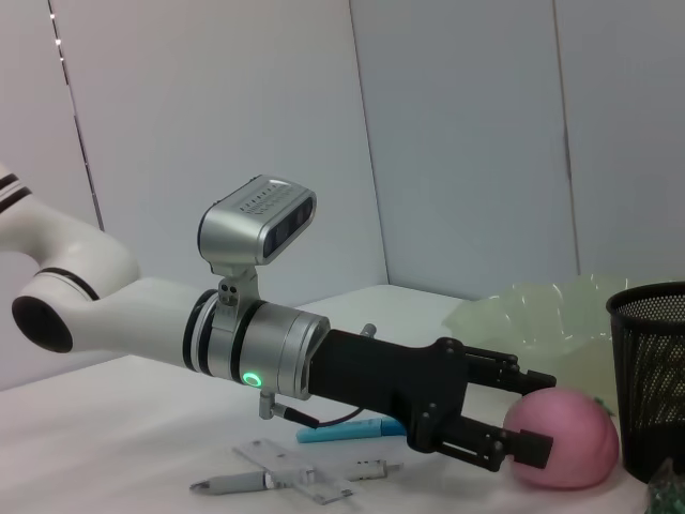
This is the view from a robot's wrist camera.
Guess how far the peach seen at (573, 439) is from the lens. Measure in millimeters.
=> 379 millimeters
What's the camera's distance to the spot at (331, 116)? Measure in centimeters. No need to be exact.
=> 95 centimeters
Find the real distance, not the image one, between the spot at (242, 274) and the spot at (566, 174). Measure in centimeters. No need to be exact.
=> 40 centimeters
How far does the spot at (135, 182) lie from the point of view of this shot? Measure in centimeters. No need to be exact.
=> 84 centimeters
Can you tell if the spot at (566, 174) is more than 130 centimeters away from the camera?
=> Nope
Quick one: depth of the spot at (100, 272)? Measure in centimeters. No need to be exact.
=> 46 centimeters
